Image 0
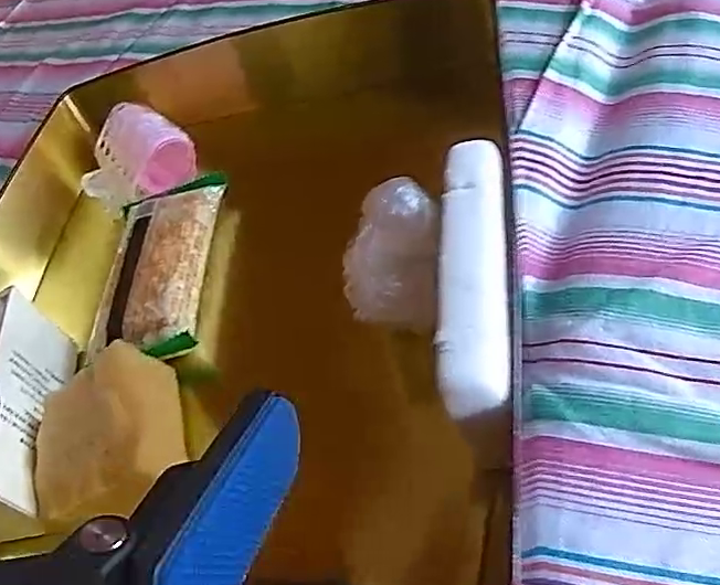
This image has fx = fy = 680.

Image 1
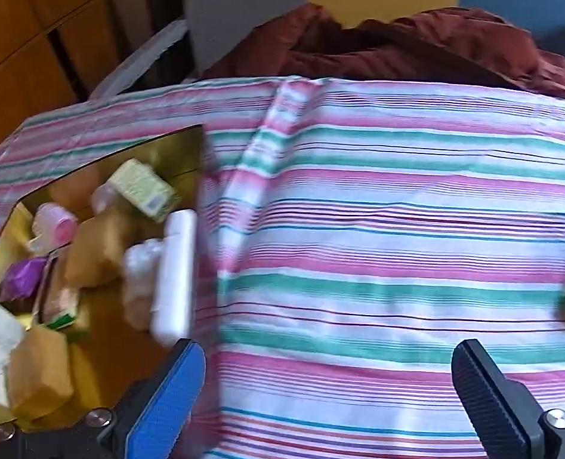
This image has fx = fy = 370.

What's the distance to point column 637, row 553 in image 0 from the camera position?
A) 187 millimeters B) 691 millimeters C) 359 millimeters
A
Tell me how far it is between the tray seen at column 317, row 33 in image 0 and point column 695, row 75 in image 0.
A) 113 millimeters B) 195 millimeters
B
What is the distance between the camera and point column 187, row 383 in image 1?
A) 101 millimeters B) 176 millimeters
A
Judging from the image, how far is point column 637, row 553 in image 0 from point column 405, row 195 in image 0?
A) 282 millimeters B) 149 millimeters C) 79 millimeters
B
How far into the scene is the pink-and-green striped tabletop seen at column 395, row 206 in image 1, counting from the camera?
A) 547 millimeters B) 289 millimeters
B
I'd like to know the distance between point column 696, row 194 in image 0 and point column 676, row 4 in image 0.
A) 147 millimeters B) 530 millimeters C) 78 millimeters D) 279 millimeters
A
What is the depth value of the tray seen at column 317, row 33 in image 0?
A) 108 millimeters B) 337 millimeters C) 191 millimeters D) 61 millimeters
B
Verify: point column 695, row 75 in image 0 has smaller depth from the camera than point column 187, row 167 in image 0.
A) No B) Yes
B
